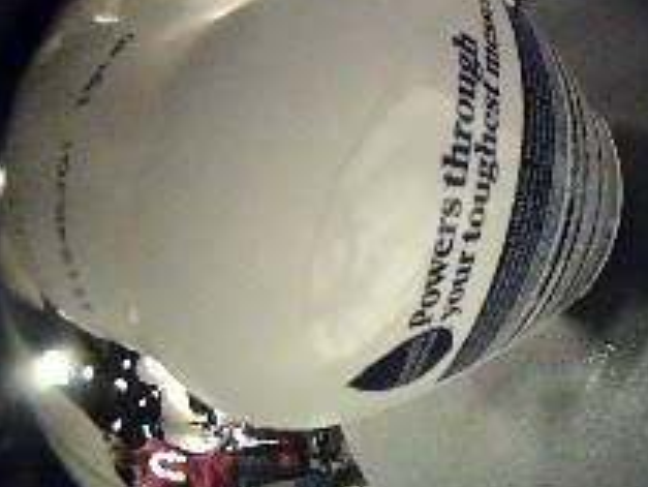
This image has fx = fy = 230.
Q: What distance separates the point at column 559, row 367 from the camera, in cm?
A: 6.7 cm
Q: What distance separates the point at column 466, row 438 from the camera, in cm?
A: 10.7 cm
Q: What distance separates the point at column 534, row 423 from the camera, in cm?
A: 7.0 cm
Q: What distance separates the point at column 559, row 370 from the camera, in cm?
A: 6.6 cm
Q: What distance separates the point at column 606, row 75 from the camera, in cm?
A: 4.7 cm
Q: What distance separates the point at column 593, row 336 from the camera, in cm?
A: 5.4 cm
